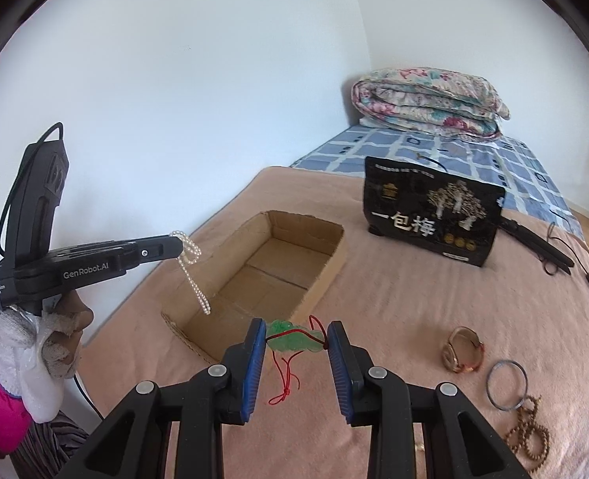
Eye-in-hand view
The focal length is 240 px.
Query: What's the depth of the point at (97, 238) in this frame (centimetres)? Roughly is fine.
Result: 36 cm
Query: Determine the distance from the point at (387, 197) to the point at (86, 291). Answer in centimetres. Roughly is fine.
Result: 61 cm
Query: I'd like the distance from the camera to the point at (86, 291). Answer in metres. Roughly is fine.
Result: 0.35 m
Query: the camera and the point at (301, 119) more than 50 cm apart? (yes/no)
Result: yes
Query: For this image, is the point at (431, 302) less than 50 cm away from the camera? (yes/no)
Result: yes
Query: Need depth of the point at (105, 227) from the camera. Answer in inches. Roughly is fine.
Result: 15 in
